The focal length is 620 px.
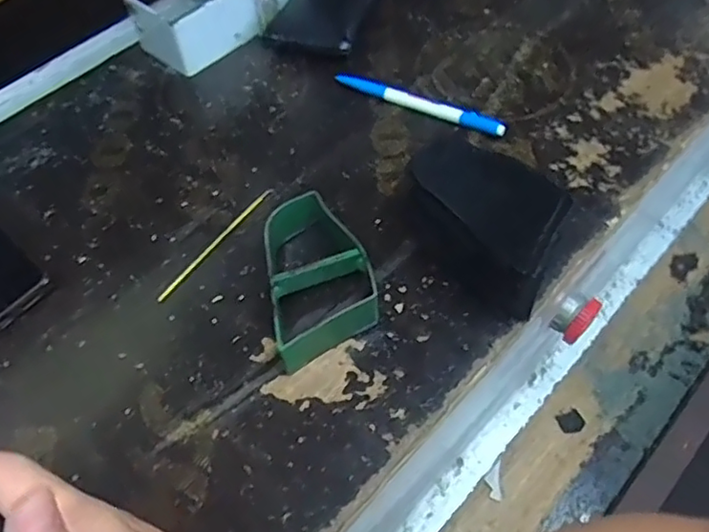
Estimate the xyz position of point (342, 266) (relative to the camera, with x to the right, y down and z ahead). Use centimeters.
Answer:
(-0.7, 0.0, 35.9)

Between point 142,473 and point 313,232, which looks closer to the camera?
point 142,473

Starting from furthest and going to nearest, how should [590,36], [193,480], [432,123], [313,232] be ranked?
[590,36] > [432,123] > [313,232] > [193,480]

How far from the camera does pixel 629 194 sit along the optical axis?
0.407 m

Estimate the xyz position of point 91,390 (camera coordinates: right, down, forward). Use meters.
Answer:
(-0.149, 0.070, 0.352)

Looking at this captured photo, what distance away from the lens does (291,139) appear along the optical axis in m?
0.464

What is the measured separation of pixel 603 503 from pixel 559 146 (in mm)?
344

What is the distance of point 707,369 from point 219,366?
506mm

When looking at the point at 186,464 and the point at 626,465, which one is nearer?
the point at 186,464

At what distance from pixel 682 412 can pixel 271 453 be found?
0.440m

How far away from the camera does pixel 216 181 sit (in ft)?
1.449

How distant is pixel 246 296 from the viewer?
383 mm

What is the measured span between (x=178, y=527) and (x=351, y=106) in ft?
1.049

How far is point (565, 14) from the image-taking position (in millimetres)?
538

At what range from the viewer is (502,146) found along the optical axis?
0.442 m

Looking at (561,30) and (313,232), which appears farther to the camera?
(561,30)

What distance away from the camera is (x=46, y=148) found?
474mm

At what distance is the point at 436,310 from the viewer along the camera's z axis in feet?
1.208

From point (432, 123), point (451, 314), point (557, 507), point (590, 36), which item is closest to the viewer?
point (451, 314)

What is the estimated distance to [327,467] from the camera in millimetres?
318

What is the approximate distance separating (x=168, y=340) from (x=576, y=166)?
0.292 metres

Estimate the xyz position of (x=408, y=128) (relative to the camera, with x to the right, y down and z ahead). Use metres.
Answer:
(0.040, -0.102, 0.463)

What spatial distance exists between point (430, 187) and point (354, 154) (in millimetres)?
107
